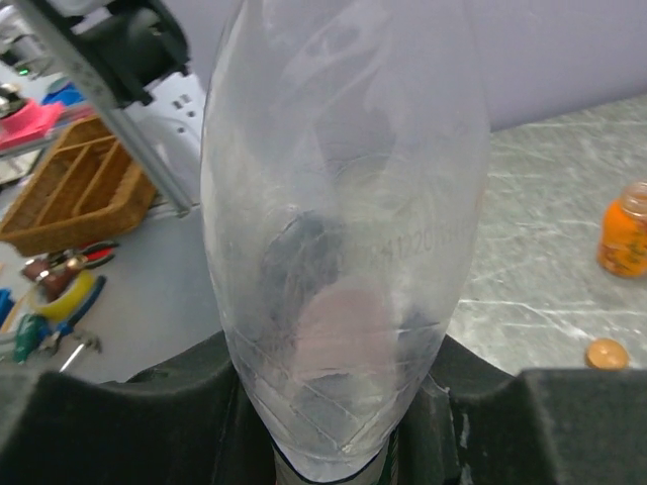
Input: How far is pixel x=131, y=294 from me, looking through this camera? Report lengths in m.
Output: Roughly 0.74 meters.
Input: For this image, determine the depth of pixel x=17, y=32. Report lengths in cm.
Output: Roughly 76 centimeters.
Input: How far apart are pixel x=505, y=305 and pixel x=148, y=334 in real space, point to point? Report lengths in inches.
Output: Roughly 20 inches.
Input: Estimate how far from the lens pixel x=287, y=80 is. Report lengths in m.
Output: Roughly 0.07 meters.
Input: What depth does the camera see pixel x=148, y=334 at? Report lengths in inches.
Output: Roughly 26 inches.
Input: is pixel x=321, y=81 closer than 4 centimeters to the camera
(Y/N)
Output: N.
